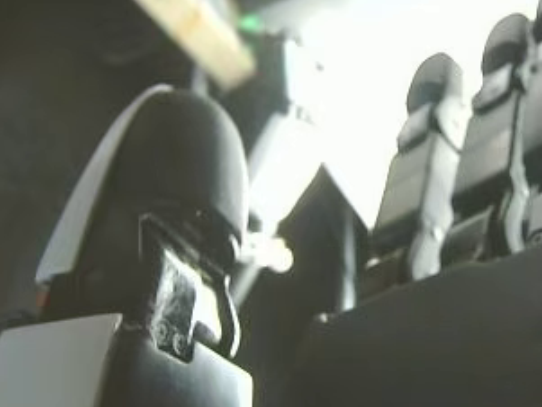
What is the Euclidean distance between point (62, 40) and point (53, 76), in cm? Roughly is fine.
5 cm.
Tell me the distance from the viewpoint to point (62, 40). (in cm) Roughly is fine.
88 cm.
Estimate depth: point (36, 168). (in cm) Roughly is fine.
90 cm.
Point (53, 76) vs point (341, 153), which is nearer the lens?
Point (341, 153).
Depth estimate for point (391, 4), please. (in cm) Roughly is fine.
56 cm.
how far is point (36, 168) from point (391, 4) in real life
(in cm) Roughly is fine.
55 cm.
